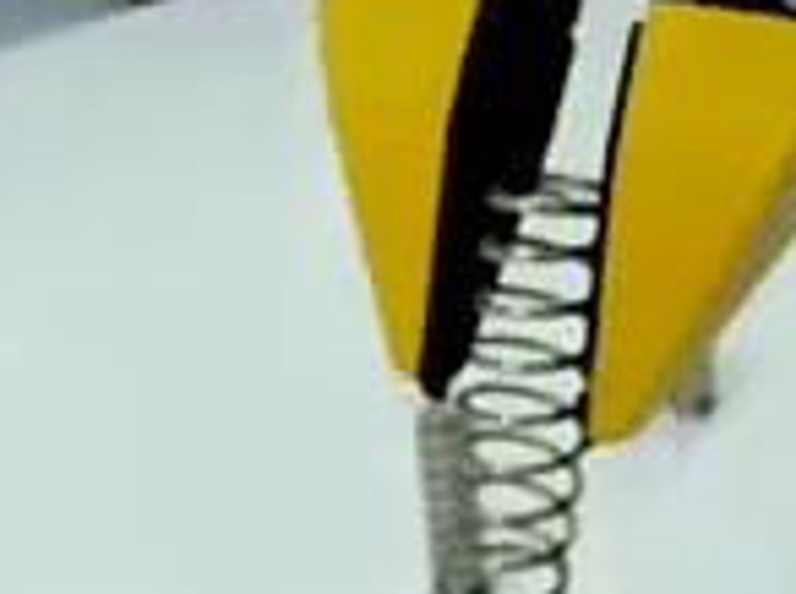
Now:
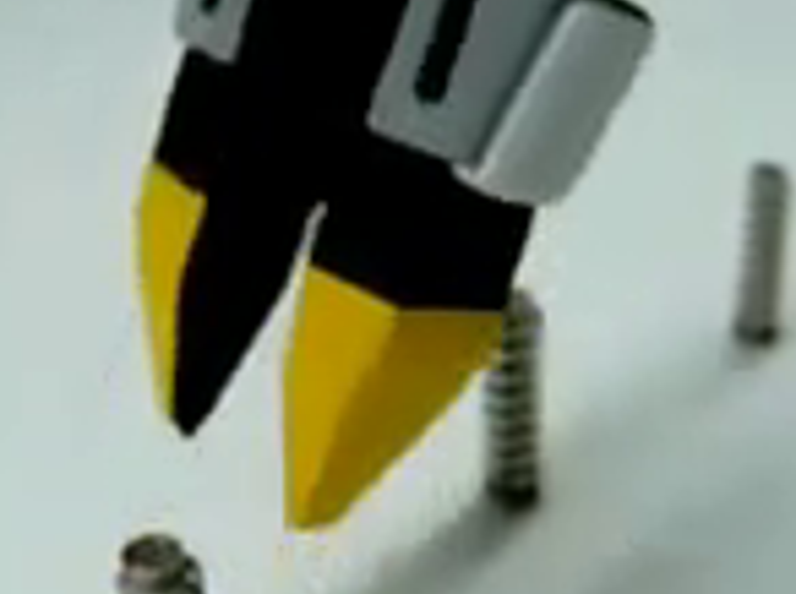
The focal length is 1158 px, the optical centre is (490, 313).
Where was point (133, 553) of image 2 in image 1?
out of view
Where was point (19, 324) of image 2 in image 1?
out of view
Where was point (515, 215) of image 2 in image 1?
moved
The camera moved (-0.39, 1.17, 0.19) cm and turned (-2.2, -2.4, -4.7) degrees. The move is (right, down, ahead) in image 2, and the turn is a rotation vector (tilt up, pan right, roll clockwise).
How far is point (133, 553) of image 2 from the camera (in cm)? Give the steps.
Match in image 1: out of view, so can't triangulate
Estimated depth ≈ 19.0 cm
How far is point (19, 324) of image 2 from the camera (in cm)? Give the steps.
Match in image 1: out of view, so can't triangulate
Estimated depth ≈ 38.7 cm
